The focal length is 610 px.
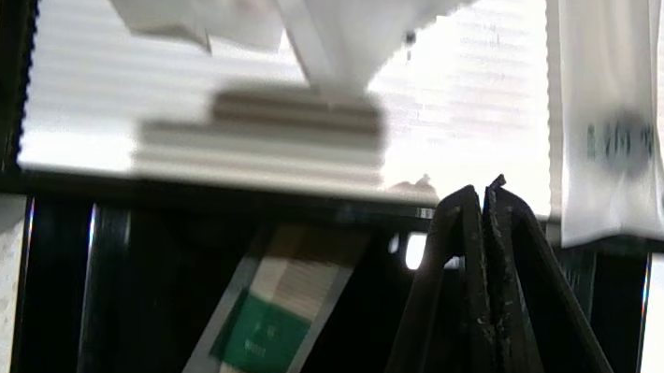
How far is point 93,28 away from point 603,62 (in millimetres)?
153

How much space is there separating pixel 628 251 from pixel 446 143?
67mm

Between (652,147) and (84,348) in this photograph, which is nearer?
(652,147)

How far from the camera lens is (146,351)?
0.767ft

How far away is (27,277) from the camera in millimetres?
203

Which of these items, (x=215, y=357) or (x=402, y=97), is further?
(x=215, y=357)

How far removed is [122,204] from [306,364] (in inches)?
3.53

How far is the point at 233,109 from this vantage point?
189mm

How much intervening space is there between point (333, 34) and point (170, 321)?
0.12m

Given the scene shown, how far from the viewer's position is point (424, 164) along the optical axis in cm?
18.5

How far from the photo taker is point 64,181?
18.8 cm

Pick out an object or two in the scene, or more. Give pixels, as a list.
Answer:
- long clear packet (612, 80)

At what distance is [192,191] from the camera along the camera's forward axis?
0.19 meters

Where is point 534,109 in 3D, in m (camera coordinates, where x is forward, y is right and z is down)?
(0.185, 0.063, -0.024)

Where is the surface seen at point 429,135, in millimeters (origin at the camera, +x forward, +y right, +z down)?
(186, 30, -16)

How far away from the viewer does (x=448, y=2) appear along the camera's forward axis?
0.599ft

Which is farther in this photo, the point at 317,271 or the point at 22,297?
the point at 317,271

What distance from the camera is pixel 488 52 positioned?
0.619 ft
